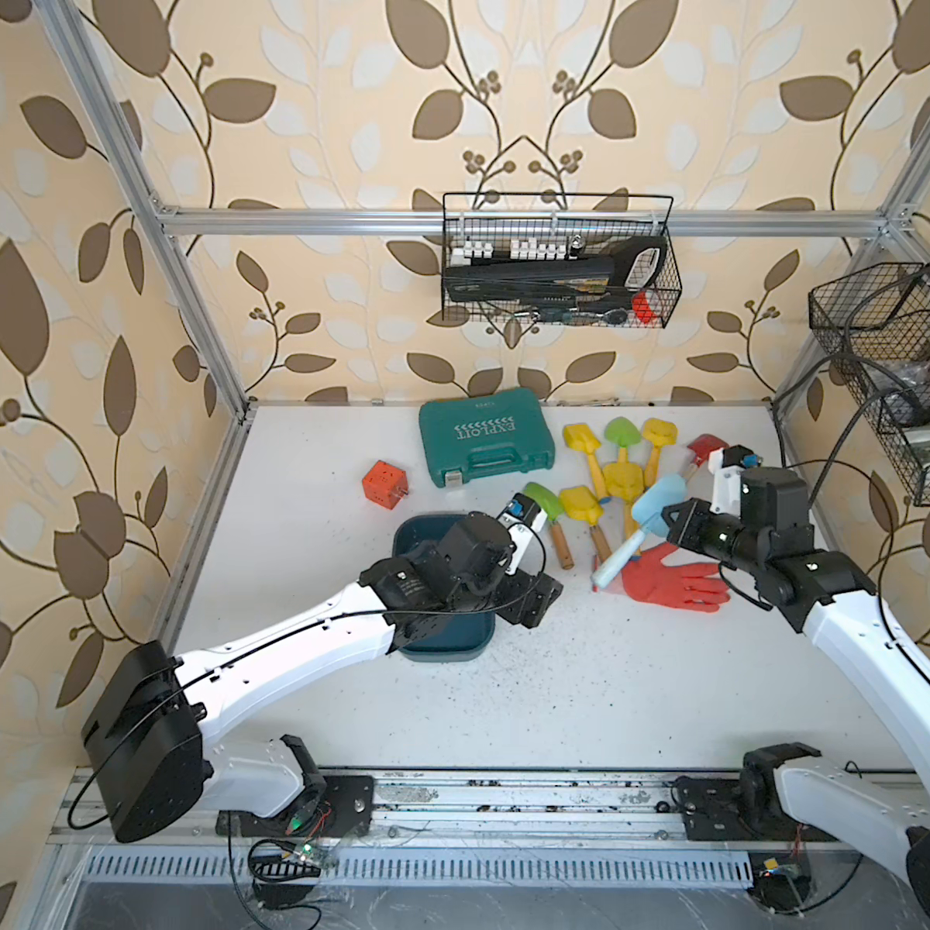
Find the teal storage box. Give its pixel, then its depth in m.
(466, 636), 0.837 m
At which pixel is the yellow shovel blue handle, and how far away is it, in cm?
(578, 436), 115.5 cm
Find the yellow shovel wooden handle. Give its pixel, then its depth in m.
(659, 434), 1.155 m
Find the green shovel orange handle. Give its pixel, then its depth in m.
(620, 432), 1.172 m
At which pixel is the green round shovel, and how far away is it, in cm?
(550, 501), 105.1 cm
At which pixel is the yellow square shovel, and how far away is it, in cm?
(580, 505), 102.6 cm
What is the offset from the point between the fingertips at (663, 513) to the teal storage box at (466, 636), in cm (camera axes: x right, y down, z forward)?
-28.4, 18.2, 1.8
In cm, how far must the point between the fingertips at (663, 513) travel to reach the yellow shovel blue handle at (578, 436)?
36.3
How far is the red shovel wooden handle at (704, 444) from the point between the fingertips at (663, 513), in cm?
38.8
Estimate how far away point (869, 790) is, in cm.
55.0
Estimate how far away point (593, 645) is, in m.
0.897
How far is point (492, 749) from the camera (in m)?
0.808
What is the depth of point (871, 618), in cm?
51.4
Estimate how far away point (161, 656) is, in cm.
44.4
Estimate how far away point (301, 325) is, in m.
1.110
